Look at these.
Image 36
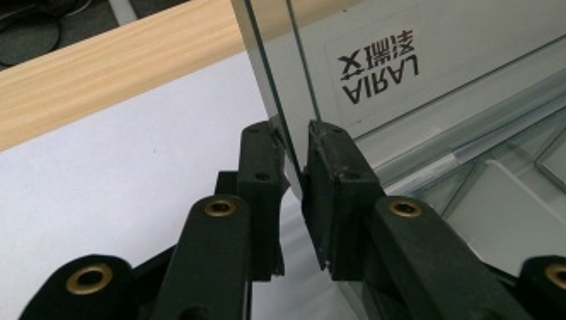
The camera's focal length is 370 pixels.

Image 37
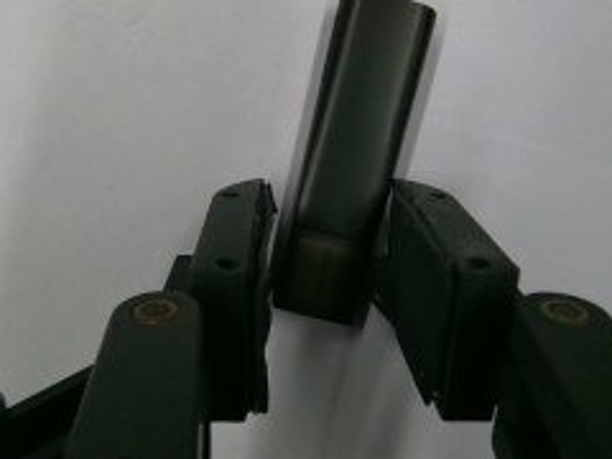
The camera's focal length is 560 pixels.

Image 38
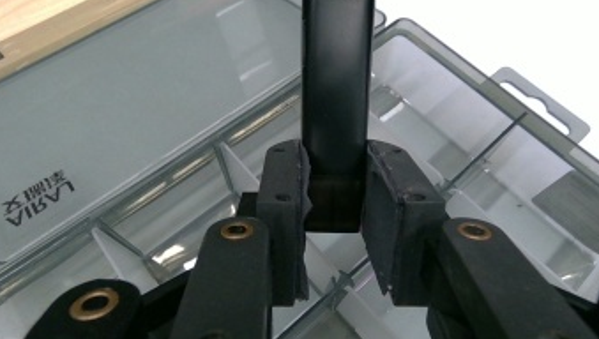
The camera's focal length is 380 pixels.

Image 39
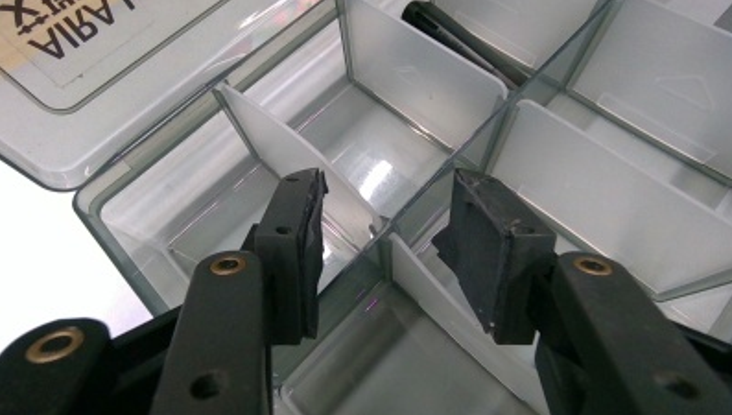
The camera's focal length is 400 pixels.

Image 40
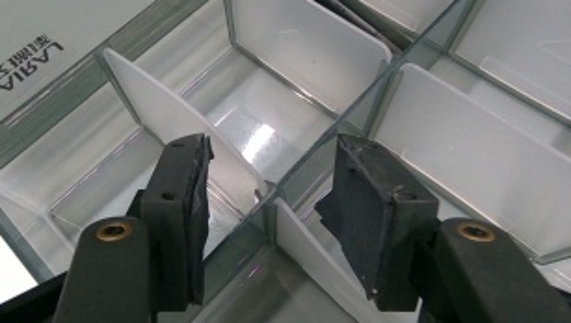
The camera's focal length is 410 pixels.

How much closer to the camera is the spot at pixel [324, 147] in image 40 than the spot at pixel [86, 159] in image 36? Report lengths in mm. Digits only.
70
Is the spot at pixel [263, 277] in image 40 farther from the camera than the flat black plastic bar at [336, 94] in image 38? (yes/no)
yes
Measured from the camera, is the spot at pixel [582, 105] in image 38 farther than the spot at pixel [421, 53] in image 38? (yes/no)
yes
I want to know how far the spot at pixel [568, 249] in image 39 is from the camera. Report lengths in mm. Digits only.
126
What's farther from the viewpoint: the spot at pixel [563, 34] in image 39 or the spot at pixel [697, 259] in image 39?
spot at pixel [563, 34] in image 39
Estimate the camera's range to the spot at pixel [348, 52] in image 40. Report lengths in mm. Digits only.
116
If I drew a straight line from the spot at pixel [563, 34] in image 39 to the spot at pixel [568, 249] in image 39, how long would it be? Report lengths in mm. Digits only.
72
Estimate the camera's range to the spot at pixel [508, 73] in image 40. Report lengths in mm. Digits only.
148
